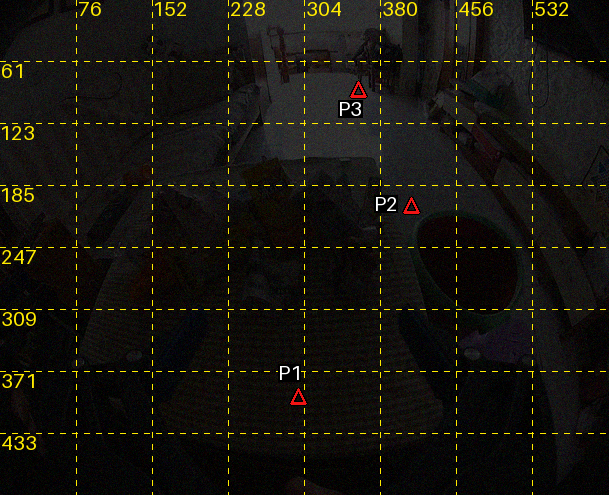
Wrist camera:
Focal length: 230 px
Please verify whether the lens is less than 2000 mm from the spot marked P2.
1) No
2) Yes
2

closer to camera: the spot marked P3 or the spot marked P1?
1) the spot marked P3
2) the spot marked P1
2

